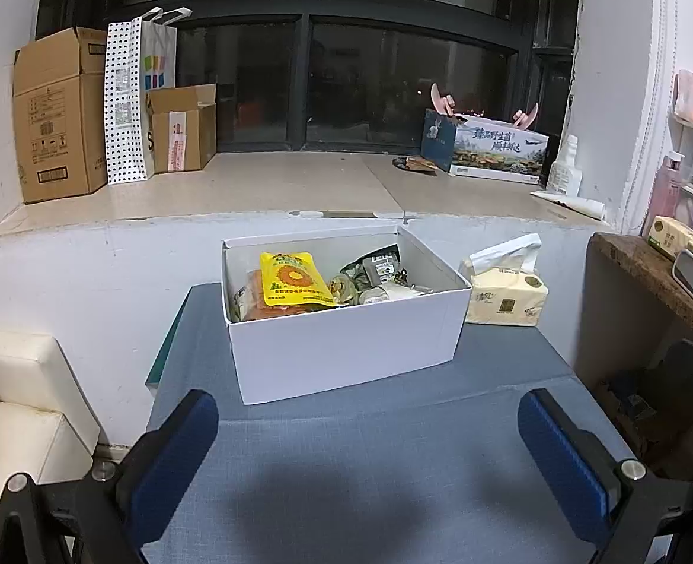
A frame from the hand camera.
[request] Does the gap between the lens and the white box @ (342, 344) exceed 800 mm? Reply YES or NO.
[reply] NO
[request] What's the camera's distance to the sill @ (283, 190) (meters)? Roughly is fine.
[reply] about 0.69 m
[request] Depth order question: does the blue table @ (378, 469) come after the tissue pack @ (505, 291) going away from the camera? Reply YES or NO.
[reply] NO
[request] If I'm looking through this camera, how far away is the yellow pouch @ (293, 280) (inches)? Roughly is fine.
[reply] about 18 in
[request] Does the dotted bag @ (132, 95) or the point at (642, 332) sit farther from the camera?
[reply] the point at (642, 332)
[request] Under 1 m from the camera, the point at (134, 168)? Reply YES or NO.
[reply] YES
